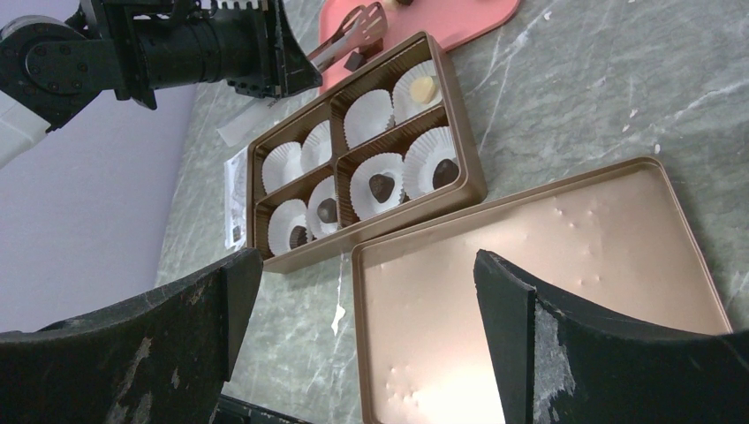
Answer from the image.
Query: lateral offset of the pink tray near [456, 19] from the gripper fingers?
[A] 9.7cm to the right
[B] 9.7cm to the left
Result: [A] 9.7cm to the right
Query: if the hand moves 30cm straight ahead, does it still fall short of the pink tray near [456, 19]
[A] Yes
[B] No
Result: [A] Yes
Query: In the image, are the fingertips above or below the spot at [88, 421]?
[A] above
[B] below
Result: [A] above
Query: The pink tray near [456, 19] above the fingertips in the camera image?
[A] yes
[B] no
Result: [A] yes
